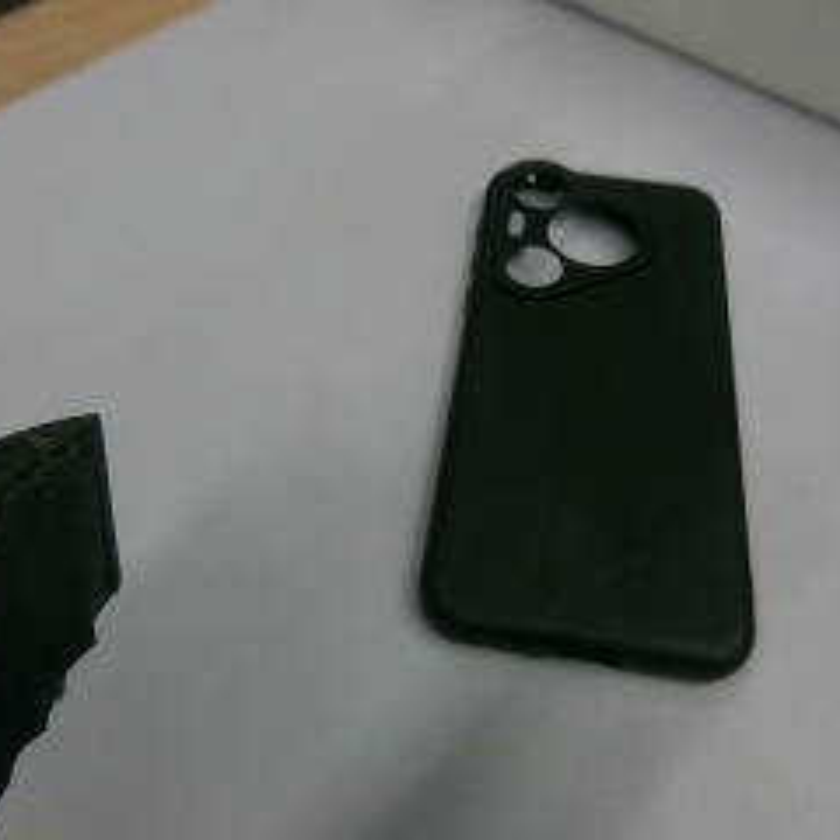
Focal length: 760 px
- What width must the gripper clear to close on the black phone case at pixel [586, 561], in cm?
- Around 7.5 centimeters, I'd say.
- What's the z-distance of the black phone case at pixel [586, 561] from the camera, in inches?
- 7.1 inches or so.
